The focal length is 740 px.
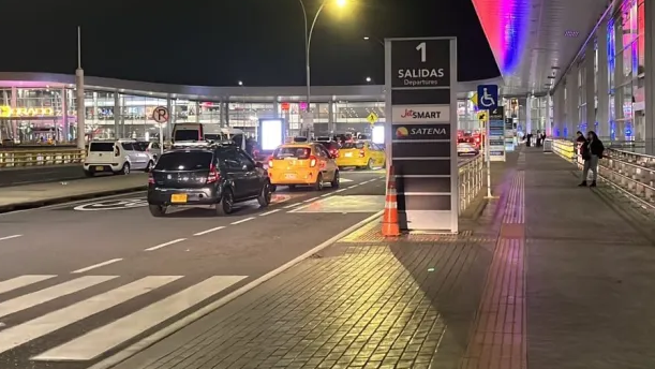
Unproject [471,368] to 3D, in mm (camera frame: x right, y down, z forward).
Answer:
(1072, 1360, 5563)

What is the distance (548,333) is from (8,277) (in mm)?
7520

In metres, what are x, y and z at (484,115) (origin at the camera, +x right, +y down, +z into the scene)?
(4.82, -2.13, 22.48)

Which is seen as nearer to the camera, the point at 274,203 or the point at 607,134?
the point at 274,203

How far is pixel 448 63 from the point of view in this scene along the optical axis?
517 inches

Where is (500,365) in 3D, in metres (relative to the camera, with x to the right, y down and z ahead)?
(1.30, 1.35, 5.60)

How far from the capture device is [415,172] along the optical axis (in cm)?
1345

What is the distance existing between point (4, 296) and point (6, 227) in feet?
25.5

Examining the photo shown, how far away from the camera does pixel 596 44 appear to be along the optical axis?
41.8 meters

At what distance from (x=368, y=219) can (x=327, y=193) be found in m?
7.73

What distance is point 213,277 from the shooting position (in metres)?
10.2

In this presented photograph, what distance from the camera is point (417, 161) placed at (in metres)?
13.4

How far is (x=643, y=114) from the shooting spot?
25.5 metres

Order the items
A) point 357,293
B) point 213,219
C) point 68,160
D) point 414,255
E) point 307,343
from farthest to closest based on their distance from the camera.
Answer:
point 68,160
point 213,219
point 414,255
point 357,293
point 307,343

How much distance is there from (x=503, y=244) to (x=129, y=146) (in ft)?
94.7

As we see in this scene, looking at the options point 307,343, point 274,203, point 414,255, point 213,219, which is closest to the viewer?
point 307,343

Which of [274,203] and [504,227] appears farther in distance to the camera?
[274,203]

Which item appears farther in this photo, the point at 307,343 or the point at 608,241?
the point at 608,241

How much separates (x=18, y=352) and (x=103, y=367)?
1207 millimetres

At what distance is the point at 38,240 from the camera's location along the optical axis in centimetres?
1426

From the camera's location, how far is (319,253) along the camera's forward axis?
1151 centimetres

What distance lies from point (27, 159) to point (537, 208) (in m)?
39.7

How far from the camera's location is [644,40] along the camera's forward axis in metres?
24.1
